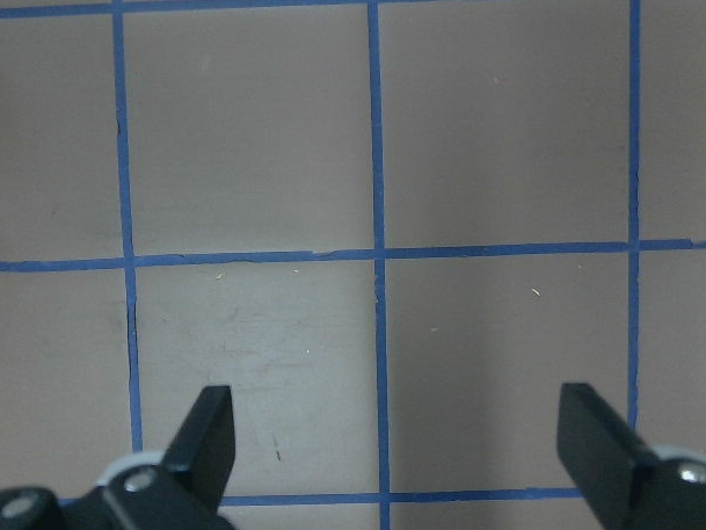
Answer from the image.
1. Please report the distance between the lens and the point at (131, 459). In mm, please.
530 millimetres
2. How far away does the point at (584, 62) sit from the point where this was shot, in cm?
50.2 centimetres
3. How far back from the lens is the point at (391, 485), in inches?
20.9 inches
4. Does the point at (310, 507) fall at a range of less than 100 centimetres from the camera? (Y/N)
Y
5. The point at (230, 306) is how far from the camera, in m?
0.523 metres
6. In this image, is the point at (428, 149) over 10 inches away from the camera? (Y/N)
Y
